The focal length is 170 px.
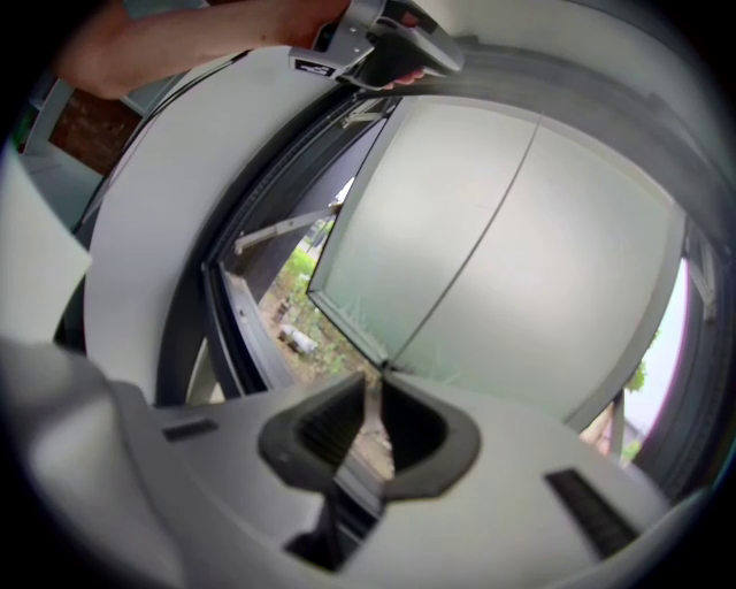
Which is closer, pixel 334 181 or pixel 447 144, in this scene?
pixel 447 144

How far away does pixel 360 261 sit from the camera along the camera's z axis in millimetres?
489

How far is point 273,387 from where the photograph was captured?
0.555ft

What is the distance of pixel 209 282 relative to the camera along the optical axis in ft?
0.857

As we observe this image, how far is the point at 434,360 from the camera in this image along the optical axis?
36.5 centimetres

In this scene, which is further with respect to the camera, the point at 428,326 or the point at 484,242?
the point at 428,326

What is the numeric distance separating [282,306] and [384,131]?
2111 millimetres

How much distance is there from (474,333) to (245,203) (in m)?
0.541

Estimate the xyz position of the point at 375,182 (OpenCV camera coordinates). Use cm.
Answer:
(1.1, -31.3, 45.8)

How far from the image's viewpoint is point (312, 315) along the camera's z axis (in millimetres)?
1990

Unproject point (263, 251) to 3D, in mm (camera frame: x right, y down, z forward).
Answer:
(-294, -104, 423)

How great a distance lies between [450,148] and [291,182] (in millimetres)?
395

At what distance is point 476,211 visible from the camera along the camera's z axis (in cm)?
31.7

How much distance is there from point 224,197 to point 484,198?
1.864 feet

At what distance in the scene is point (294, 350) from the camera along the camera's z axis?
1.717 meters

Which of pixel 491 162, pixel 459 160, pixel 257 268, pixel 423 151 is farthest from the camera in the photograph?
pixel 257 268

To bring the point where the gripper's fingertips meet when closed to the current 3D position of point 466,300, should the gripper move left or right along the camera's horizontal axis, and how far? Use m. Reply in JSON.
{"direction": "right", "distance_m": 0.204}

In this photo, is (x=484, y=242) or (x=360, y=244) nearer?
(x=484, y=242)

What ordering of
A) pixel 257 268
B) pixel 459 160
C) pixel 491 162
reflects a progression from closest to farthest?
pixel 491 162 < pixel 459 160 < pixel 257 268

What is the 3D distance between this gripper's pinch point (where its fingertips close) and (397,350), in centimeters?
33.3

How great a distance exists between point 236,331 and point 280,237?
12.51 inches

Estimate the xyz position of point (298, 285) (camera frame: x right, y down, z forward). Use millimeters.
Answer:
(-891, -43, 2010)

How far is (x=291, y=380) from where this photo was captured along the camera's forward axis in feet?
0.789

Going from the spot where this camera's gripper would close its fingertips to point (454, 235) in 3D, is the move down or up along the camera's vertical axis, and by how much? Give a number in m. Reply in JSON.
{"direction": "up", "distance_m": 0.170}

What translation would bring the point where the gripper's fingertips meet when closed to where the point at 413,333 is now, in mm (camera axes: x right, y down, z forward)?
(106, 50, 290)

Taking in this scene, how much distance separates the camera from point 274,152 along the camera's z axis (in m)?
0.290

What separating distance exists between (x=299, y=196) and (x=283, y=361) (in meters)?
0.395
